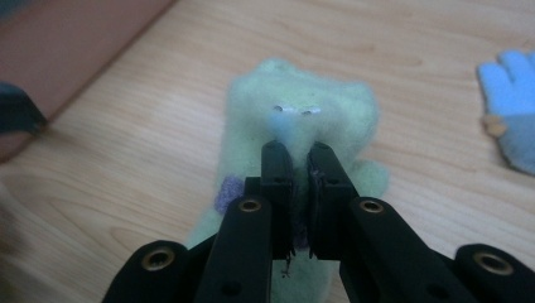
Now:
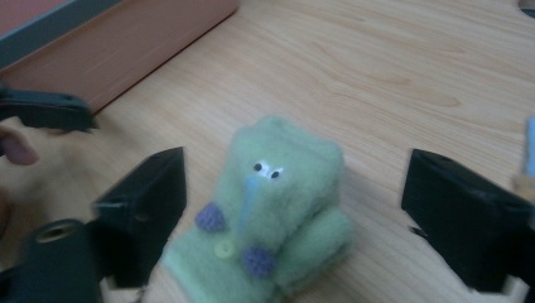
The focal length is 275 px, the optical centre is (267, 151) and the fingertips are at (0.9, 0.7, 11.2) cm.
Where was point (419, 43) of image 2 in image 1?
[372, 11]
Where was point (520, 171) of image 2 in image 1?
[484, 112]
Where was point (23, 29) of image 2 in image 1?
out of view
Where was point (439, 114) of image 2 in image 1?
[408, 73]
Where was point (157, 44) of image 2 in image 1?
[101, 38]
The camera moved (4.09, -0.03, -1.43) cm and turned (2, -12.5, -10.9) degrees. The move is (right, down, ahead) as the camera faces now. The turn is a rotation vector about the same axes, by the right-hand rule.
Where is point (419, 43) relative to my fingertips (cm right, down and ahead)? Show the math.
Same point in image 1: (372, 11)
Lens distortion: small
With the camera's turn undone = (372, 11) rotated by (-2, 12.5, 10.9) degrees = (473, 37)
Parallax in x = 473 - 419 = 54 px
Pixels from centre = 473 - 267 = 206 px
Depth = (focal length · move right - pixels from centre · move ahead) / parallax = (275 · 4.09 - 206 · (-1.43)) / 54 = (1124.75 - (-294.58)) / 54 = 1419.33 / 54 = 26.3 cm
Right of the camera ≈ 14.7 cm
Down from the camera ≈ -10.4 cm
Offset = (right, down, depth) - fingertips = (14.7, -10.4, 26.3) - (0.9, 0.7, 11.2) = (13.8, -11.1, 15.1) cm
Between the fingers? no
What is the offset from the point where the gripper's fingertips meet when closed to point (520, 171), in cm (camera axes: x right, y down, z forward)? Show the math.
Same point in image 1: (484, 112)
Lens distortion: small
With the camera's turn undone = (484, 112) rotated by (-2, 12.5, 10.9) degrees = (607, 172)
Parallax in x = 607 - 520 = 87 px
Pixels from centre = 607 - 267 = 340 px
Depth = (focal length · move right - pixels from centre · move ahead) / parallax = (275 · 4.09 - 340 · (-1.43)) / 87 = (1124.75 - (-486.2)) / 87 = 1610.95 / 87 = 18.5 cm
Right of the camera ≈ 17.2 cm
Down from the camera ≈ 1.4 cm
Offset = (right, down, depth) - fingertips = (17.2, 1.4, 18.5) - (0.9, 0.7, 11.2) = (16.3, 0.7, 7.3) cm
Between the fingers? no
